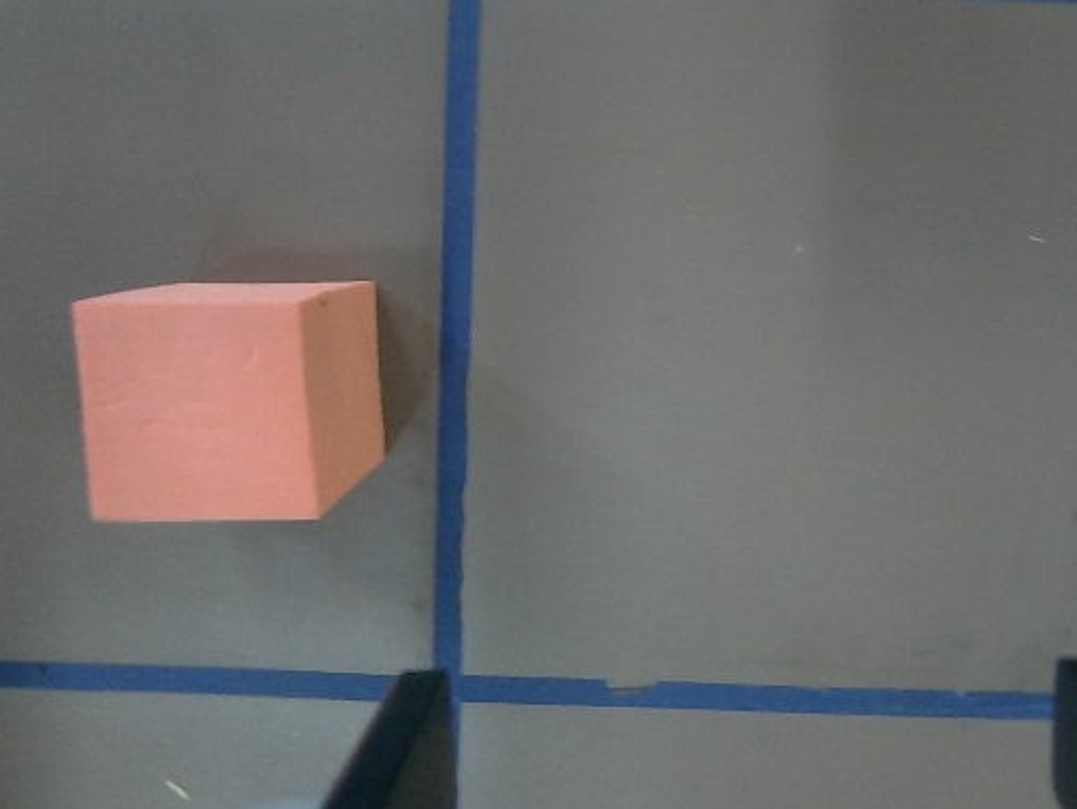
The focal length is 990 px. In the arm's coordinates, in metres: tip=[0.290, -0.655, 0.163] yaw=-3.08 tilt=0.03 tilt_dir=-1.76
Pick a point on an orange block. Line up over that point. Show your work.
Orange block: at (230, 397)
Where the gripper would land: (709, 470)
Gap right in the image ~ -0.127 m
Gap up in the image ~ 0.036 m
Image right, in the arm's axes = (cos(yaw), sin(yaw)) = (cos(-3.08), sin(-3.08)) = (-0.998, -0.062)
Image up, in the arm's axes = (-sin(yaw), cos(yaw)) = (0.062, -0.998)
Move = gap right * image right + gap up * image up = -0.127 * (-0.998, -0.062) + 0.036 * (0.062, -0.998) = (0.129, -0.028) m
Target = tip + move = (0.290, -0.655) + (0.129, -0.028) = (0.419, -0.683) m
Distance to move = sqrt(0.129**2 + (-0.028)**2) = 0.132 m
Already lined up (within 0.02 m)? 0.132 >= 0.02, so no
